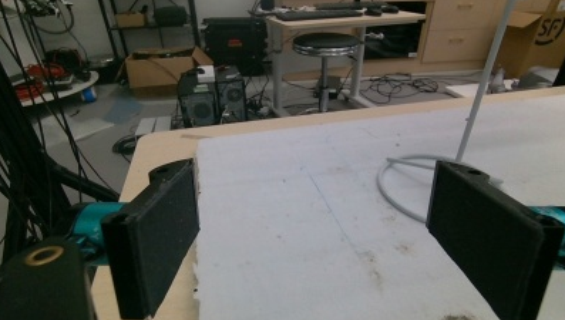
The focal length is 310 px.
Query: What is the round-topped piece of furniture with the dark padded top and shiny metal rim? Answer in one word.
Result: Stool
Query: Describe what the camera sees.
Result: Two black gripper fingers reach in from either side over a table covered with a white, slightly dirty sheet. A pale grey cable or tube is looped on the right side of the table and rises upward. Behind it is a cluttered room with boxes, a stool, a desk and cables on the floor.
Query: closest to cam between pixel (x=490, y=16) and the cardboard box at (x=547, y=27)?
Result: The cardboard box at (x=547, y=27)
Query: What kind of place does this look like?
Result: It looks like a cluttered workshop or lab with a worktable in front.
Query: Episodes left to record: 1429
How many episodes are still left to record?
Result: 1429 episodes
